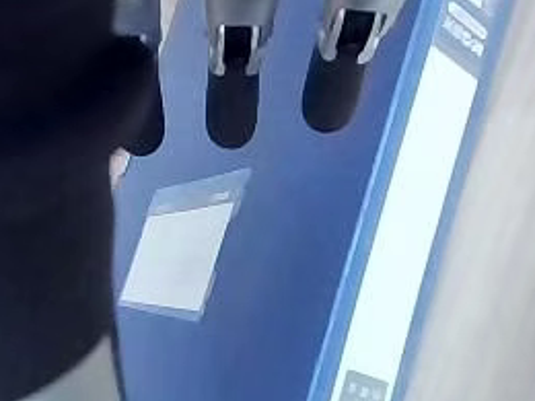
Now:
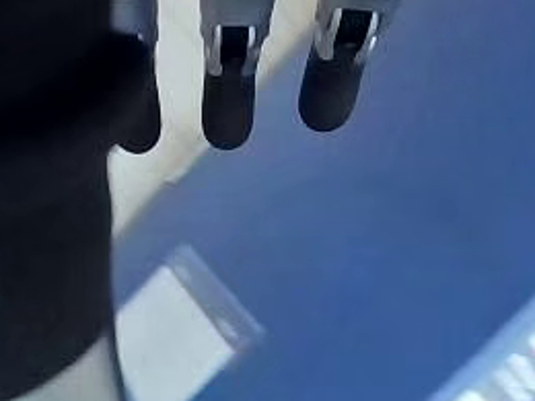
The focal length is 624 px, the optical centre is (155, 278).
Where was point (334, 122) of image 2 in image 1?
on the gripper
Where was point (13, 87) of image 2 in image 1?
on the gripper
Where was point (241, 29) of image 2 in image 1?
on the gripper
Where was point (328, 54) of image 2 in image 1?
on the gripper
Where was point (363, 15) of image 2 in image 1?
on the gripper
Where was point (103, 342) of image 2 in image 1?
on the gripper
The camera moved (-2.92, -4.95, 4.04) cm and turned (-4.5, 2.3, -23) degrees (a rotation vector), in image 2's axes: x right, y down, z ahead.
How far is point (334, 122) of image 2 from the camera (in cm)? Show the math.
In image 1: it moves with the camera, so can't triangulate
Depth by eye ~ 15.8 cm
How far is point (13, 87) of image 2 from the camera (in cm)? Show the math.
In image 1: it moves with the camera, so can't triangulate
Depth by eye ~ 5.0 cm
